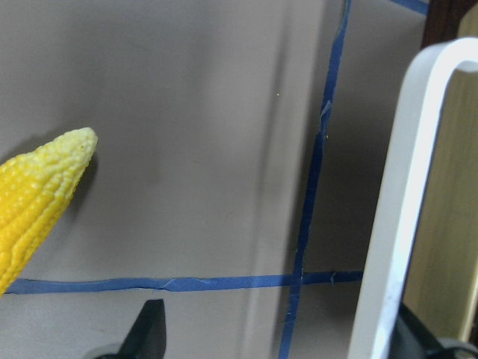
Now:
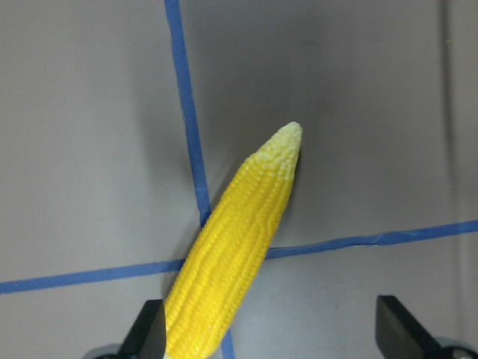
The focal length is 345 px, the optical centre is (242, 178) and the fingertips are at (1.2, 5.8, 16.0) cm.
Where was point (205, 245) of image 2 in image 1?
out of view
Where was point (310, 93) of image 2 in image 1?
[120, 102]
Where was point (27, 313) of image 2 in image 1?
out of view
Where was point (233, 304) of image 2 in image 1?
out of view
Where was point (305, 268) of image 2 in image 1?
[71, 311]
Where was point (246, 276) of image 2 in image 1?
out of view
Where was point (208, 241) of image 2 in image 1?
out of view
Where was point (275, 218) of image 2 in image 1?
[29, 244]
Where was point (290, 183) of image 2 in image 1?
[63, 202]
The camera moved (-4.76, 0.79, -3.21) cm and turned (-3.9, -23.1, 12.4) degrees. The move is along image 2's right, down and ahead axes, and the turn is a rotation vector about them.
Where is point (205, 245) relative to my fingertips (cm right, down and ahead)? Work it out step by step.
Same point in image 1: out of view, so can't triangulate
Depth ~ 24.6 cm
Right of the camera = (x - centre x) * depth / focal length = (205 - 242) * 24.6 / 345 = -2.6 cm
Down from the camera = (y - centre y) * depth / focal length = (245 - 178) * 24.6 / 345 = 4.8 cm
Offset = (right, down, depth) - fingertips = (-2.6, 4.8, 24.6) - (1.2, 5.8, 16.0) = (-3.8, -1.0, 8.6) cm
If I closed now, would that point be between the fingertips? no
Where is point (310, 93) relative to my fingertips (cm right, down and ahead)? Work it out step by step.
Same point in image 1: (120, 102)
Lens distortion: small
Without the rotation = (120, 102) rotated by (3.9, 23.1, -12.4) degrees = (247, 95)
Shift in x = 247 - 310 = -63 px
Pixels from centre = 247 - 242 = 5 px
Depth = (focal length * move right - pixels from centre * move ahead) / shift = (345 * (-4.76) - 5 * (-3.21)) / (-63) = (-1642.2 - (-16.05)) / (-63) = -1626.15 / (-63) = 25.8 cm
Right of the camera = (x - centre x) * depth / focal length = (310 - 242) * 25.8 / 345 = 5.1 cm
Down from the camera = (y - centre y) * depth / focal length = (93 - 178) * 25.8 / 345 = -6.4 cm
Offset = (right, down, depth) - fingertips = (5.1, -6.4, 25.8) - (1.2, 5.8, 16.0) = (3.9, -12.2, 9.8) cm
If I closed now, would that point be between the fingertips? no
